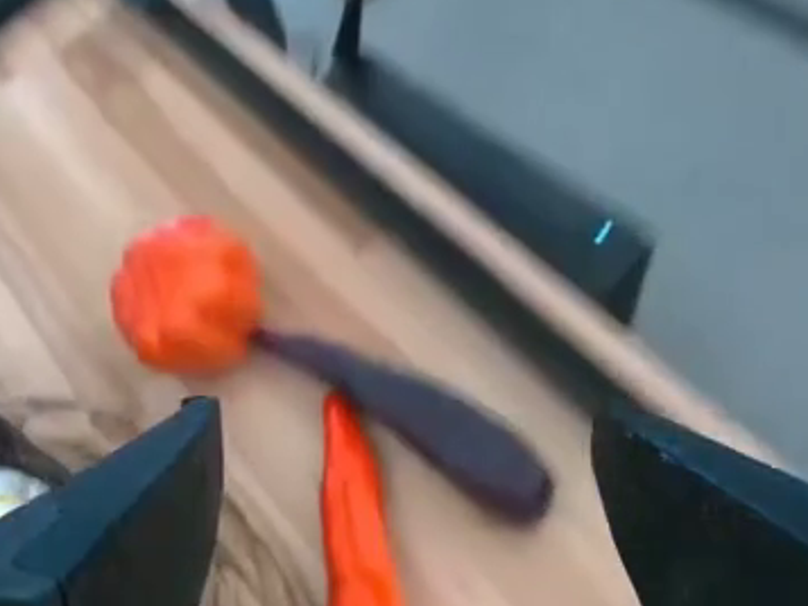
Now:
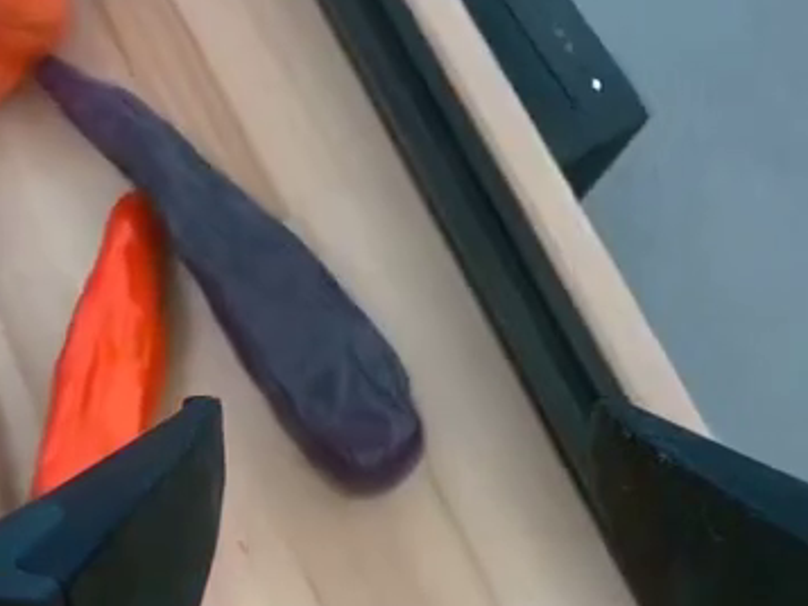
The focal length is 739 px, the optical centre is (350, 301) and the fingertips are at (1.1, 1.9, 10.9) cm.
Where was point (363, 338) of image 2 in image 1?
[487, 425]
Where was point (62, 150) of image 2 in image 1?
[283, 380]
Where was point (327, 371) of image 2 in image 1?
[475, 452]
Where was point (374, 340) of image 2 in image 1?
[495, 425]
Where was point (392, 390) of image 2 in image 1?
[518, 454]
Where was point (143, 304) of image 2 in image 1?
[357, 450]
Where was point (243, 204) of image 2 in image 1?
[396, 371]
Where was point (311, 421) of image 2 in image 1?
[479, 486]
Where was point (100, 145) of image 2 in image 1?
[307, 365]
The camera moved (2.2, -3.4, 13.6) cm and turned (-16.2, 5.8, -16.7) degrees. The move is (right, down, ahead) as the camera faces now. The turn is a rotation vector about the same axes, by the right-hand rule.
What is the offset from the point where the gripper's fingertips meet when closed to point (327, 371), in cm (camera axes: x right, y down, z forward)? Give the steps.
Same point in image 1: (475, 452)
Lens distortion: small
Corrected for the turn = (475, 452) rotated by (16.2, -5.8, 16.7) degrees = (381, 261)
Shift in y = 261 − 371 = -110 px
Pixels from centre = 261 − 301 = -40 px
Depth = (focal length × move down − pixels from centre × move ahead) / shift = (739 × (-3.4) − (-40) × 13.6) / (-110) = (-2512.6 − (-544)) / (-110) = -1968.6 / (-110) = 17.9 cm
Right of the camera = (x − centre x) × depth / focal length = (327 − 350) × 17.9 / 739 = -0.6 cm
Down from the camera = (y − centre y) × depth / focal length = (371 − 301) × 17.9 / 739 = 1.7 cm
Offset = (right, down, depth) − fingertips = (-0.6, 1.7, 17.9) − (1.1, 1.9, 10.9) = (-1.7, -0.2, 7.0) cm
Between the fingers? no
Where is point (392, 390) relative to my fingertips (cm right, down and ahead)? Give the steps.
Same point in image 1: (518, 454)
Lens distortion: small
Corrected for the turn = (518, 454) rotated by (16.2, -5.8, 16.7) degrees = (419, 274)
Shift in y = 274 − 390 = -116 px
Pixels from centre = 274 − 301 = -27 px
Depth = (focal length × move down − pixels from centre × move ahead) / shift = (739 × (-3.4) − (-27) × 13.6) / (-116) = (-2512.6 − (-367.2)) / (-116) = -2145.4 / (-116) = 18.5 cm
Right of the camera = (x − centre x) × depth / focal length = (392 − 350) × 18.5 / 739 = 1.1 cm
Down from the camera = (y − centre y) × depth / focal length = (390 − 301) × 18.5 / 739 = 2.2 cm
Offset = (right, down, depth) − fingertips = (1.1, 2.2, 18.5) − (1.1, 1.9, 10.9) = (0.0, 0.3, 7.6) cm
Between the fingers? no
